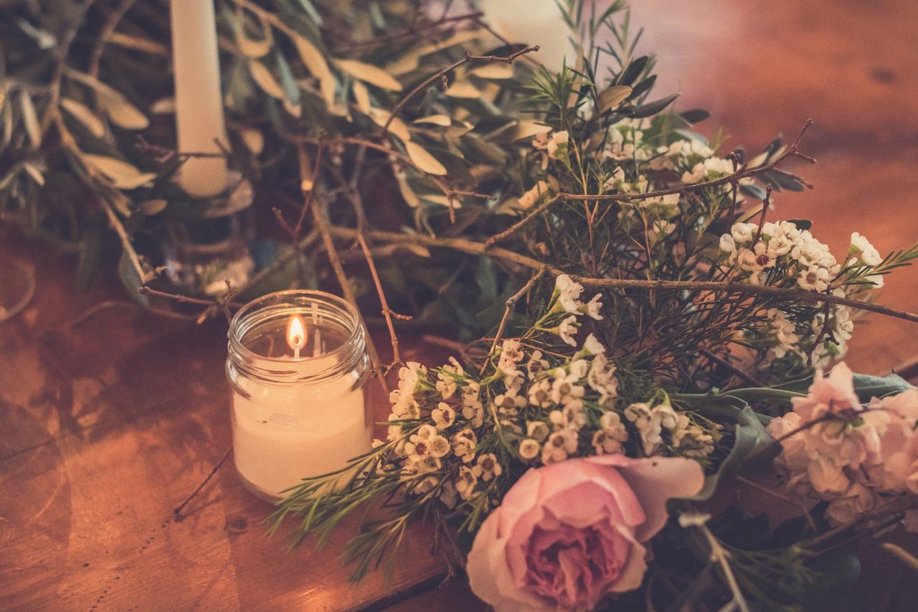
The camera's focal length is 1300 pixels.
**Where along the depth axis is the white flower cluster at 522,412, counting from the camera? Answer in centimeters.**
Around 54.5 cm.

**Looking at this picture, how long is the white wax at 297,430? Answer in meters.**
0.060 m, roughly.

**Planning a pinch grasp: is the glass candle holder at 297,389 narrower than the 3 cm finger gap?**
no

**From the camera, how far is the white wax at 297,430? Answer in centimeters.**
Close to 58.5 cm.

